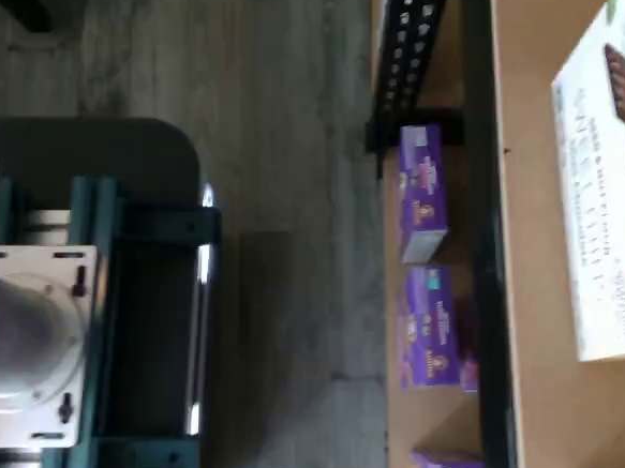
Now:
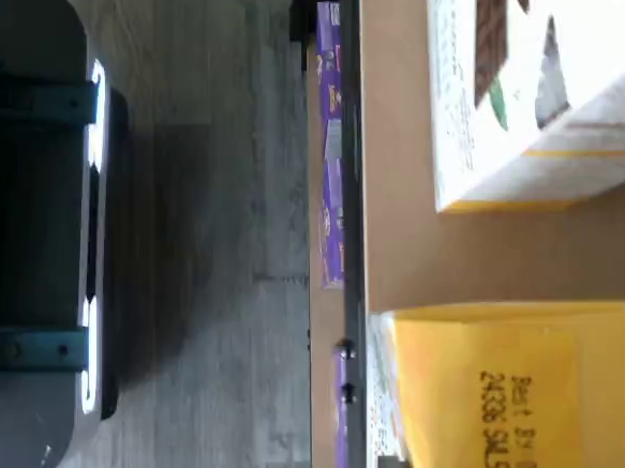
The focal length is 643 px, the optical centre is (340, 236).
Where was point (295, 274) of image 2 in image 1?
[371, 374]
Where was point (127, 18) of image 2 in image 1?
[217, 136]
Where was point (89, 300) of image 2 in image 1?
[192, 407]
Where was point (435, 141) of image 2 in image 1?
[578, 300]
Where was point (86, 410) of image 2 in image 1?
out of view
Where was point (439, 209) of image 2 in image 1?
[583, 359]
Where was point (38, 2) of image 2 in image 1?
[158, 135]
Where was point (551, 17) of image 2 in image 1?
out of view
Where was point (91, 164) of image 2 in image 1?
[201, 281]
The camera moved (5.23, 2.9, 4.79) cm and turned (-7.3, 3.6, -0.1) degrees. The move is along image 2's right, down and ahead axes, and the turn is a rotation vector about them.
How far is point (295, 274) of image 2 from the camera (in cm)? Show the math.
In image 1: (371, 374)
Lens distortion: small
Corrected for the turn = (371, 374) rotated by (7.3, -3.6, 0.1) degrees = (330, 290)
Parallax in x = 330 − 295 = 35 px
Pixels from centre = 330 − 340 = -10 px
Depth = (focal length × move right − pixels from centre × move ahead) / parallax = (643 × 5.23 − (-10) × 4.79) / 35 = (3362.89 − (-47.9)) / 35 = 3410.79 / 35 = 97.5 cm
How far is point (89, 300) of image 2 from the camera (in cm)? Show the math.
In image 1: (192, 407)
Lens distortion: small
Corrected for the turn = (192, 407) rotated by (7.3, -3.6, 0.1) degrees = (153, 323)
Parallax in x = 153 − 89 = 64 px
Pixels from centre = 153 − 340 = -187 px
Depth = (focal length × move right − pixels from centre × move ahead) / parallax = (643 × 5.23 − (-187) × 4.79) / 64 = (3362.89 − (-895.73)) / 64 = 4258.62 / 64 = 66.5 cm
